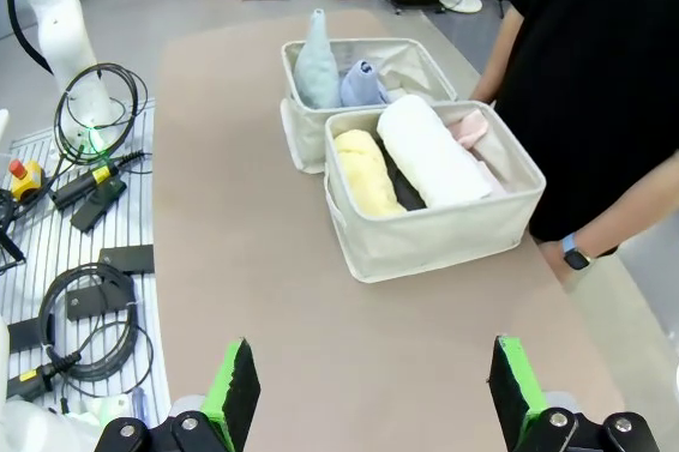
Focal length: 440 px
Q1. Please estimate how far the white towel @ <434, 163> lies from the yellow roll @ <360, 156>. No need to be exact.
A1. 11 cm

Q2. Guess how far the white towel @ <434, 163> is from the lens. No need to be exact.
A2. 59 cm

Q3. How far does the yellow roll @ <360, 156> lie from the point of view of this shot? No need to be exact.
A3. 63 cm

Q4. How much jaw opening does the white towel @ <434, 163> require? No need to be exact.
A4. 9 cm

